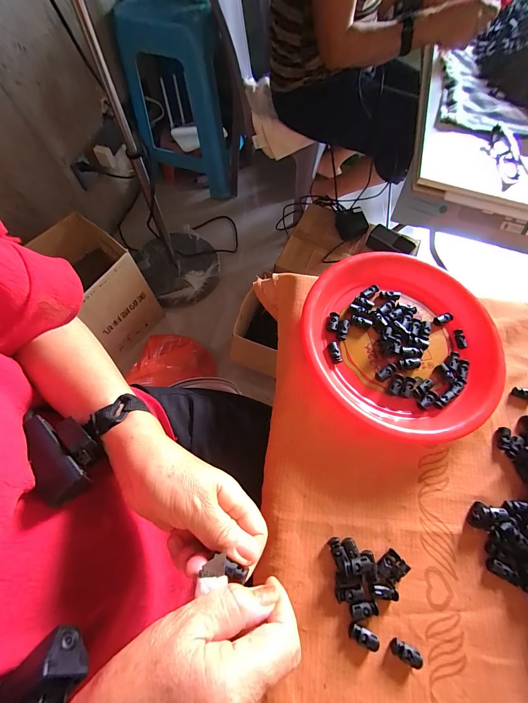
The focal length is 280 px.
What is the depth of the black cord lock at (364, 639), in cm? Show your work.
Edge pixels: (349, 625), (378, 649)
Actual size: about 3.6 cm
Apparent size = sqrt((378 - 349)^2 + (649 - 625)^2) = 38 px
Distance from the camera = focal length * actual size / apparent size = 280 * 3.6 / 38 = 26.5 cm
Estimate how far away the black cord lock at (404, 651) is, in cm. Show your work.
Edge pixels: (389, 643), (423, 665)
Actual size: about 3.8 cm
Apparent size = sqrt((423 - 389)^2 + (665 - 643)^2) = 40 px
Distance from the camera = focal length * actual size / apparent size = 280 * 3.8 / 40 = 26.6 cm
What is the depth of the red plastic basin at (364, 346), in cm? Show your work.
Edge pixels: (302, 344), (502, 346)
Actual size: about 26.7 cm
Apparent size = sqrt((502 - 302)^2 + (346 - 344)^2) = 200 px
Distance from the camera = focal length * actual size / apparent size = 280 * 26.7 / 200 = 37.4 cm
